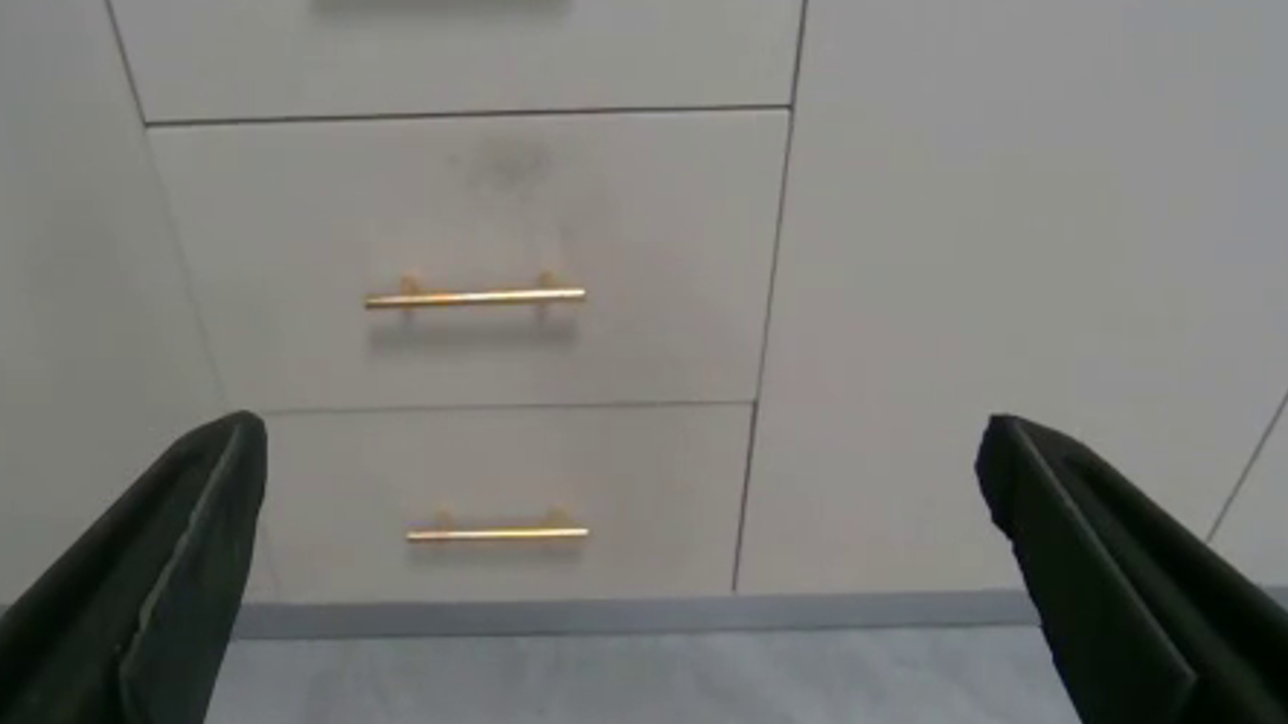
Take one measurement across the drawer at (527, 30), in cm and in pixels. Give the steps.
True size ≈ 38.5 cm
Opposite edges: (120, 30), (795, 30)
Size in pixels = 795 - 120 = 675 px
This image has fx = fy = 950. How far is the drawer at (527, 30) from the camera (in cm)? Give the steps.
Distance from the camera = focal length × true size / size in pixels = 950 × 38.5 / 675 = 54.2 cm
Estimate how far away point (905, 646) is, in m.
0.868
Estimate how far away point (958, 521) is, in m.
0.812
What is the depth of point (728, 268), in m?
0.644
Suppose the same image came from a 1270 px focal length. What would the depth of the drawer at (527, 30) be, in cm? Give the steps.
Distance from the camera = focal length × true size / size in pixels = 1270 × 38.5 / 675 = 72.4 cm
